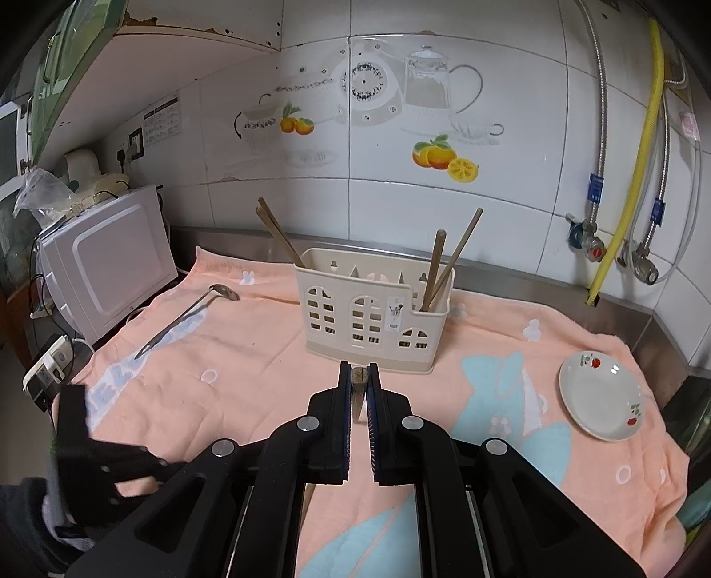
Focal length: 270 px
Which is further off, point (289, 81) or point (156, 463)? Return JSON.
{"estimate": "point (289, 81)"}
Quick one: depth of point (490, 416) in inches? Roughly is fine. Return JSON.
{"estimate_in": 12}
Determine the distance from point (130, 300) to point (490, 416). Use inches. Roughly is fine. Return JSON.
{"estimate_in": 28}
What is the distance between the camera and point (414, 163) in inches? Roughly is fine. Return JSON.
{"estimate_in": 14}
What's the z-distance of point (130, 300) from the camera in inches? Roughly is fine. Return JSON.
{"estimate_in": 18}
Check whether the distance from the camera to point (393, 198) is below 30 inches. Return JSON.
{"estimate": true}
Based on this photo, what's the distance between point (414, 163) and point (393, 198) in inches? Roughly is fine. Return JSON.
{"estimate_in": 3}
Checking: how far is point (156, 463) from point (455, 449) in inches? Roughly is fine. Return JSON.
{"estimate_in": 10}
